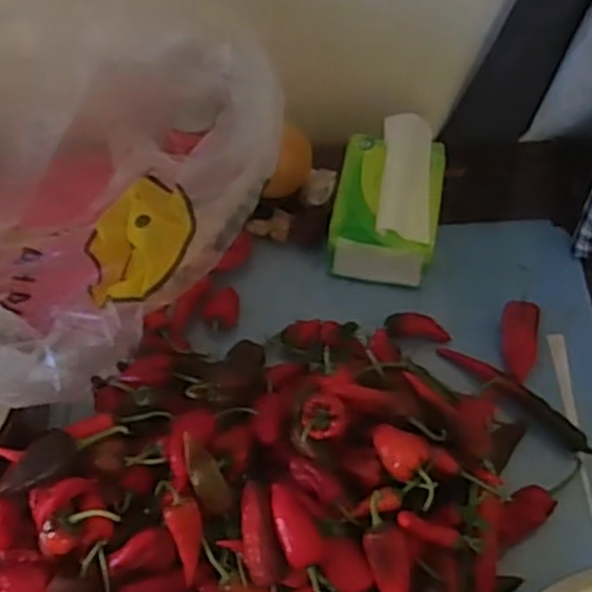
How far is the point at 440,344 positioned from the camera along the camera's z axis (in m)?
0.736

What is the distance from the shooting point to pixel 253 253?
2.578ft

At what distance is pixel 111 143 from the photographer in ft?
2.474

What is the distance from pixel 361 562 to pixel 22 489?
26.0 cm

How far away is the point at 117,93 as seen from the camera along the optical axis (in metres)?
0.746

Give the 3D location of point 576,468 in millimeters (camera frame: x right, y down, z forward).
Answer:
(238, 147, 650)

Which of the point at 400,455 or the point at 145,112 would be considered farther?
the point at 145,112

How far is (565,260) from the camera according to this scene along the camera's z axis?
2.628 feet

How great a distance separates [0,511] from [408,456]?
30.4 centimetres

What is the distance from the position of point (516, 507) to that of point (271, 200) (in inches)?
15.02

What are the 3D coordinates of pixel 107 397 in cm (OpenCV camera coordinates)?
(-16.1, 8.8, 65.8)

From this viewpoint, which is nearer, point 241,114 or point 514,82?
point 241,114

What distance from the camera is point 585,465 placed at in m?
0.664

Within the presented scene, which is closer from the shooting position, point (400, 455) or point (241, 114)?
point (400, 455)

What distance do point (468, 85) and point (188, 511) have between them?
514mm

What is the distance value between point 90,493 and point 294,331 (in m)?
0.236

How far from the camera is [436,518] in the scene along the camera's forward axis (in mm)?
578

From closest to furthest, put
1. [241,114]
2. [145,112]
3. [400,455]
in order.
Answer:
[400,455] < [241,114] < [145,112]

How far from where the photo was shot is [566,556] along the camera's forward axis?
2.081ft

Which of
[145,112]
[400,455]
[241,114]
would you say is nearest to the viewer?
[400,455]

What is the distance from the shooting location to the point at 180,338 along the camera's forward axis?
0.732m

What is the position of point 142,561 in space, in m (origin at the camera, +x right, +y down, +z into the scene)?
(-0.114, 0.198, 0.563)

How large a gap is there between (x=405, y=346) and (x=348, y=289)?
8.7 cm
